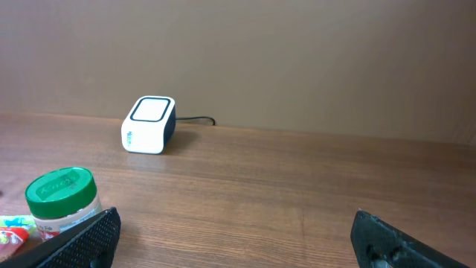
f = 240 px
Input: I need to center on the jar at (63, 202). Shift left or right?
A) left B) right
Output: A) left
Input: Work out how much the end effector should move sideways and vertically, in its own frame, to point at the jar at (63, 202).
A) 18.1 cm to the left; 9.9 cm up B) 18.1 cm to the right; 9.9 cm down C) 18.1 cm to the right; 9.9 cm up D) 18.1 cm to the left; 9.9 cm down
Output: D) 18.1 cm to the left; 9.9 cm down
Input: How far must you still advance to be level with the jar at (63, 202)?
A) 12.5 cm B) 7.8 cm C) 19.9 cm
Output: A) 12.5 cm
